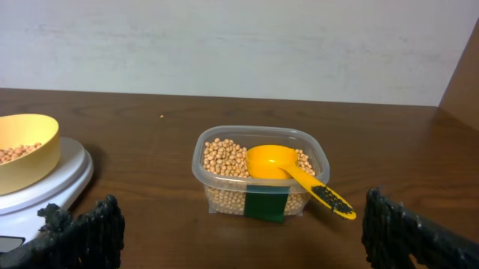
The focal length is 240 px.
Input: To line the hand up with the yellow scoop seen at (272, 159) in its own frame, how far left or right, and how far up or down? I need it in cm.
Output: To center the yellow scoop seen at (272, 159) on the tool axis, the gripper moves 4 centimeters right and 9 centimeters down.
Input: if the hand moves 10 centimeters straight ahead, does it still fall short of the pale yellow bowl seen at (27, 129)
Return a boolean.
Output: True
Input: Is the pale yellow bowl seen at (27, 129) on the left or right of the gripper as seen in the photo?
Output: My answer: left.
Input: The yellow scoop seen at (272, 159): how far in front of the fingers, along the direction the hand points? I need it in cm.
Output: The yellow scoop seen at (272, 159): 20 centimeters.
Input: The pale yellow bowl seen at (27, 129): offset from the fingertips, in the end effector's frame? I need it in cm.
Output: Shift 28 centimeters left, 6 centimeters down and 22 centimeters forward.
